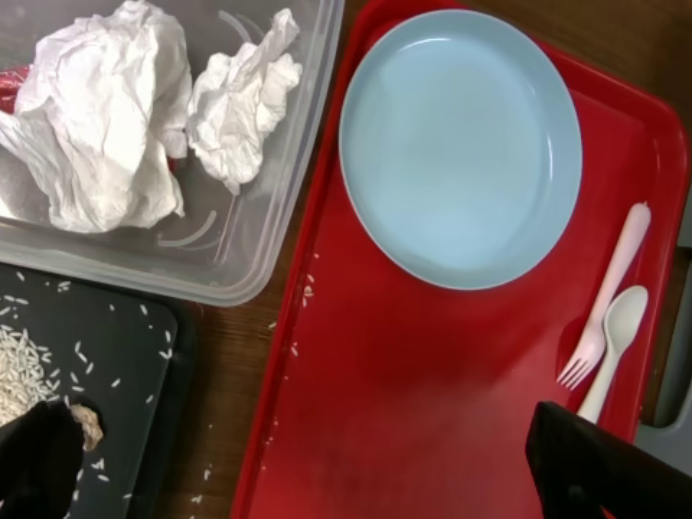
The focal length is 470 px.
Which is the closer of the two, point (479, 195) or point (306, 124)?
point (306, 124)

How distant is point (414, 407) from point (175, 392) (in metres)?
0.161

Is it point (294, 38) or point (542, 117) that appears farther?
point (542, 117)

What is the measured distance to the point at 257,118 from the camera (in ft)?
0.726

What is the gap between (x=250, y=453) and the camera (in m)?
0.283

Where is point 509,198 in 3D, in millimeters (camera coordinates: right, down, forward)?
(118, -44, 350)

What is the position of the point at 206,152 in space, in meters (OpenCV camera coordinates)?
(-0.078, -0.060, 0.256)

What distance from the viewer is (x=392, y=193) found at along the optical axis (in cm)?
31.8

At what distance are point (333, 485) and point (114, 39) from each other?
289 millimetres

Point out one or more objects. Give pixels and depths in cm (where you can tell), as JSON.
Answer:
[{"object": "shallow black rectangular tray", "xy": [137, 376], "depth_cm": 26.3}, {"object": "flat red serving tray", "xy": [421, 404], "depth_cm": 32.9}, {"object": "white plastic fork", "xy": [604, 294], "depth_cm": 37.8}, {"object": "light blue round plate", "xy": [460, 144], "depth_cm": 33.6}, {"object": "clear plastic rectangular tub", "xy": [274, 188]}]

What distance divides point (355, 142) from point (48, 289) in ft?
0.669

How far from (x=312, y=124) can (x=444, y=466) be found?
0.852 ft

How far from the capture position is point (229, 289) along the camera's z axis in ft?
0.899

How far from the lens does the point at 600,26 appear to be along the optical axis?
0.387 m

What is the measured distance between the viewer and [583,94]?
37.5cm

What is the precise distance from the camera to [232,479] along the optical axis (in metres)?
0.285

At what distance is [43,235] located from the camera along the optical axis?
242 millimetres

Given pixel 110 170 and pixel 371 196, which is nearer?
pixel 110 170
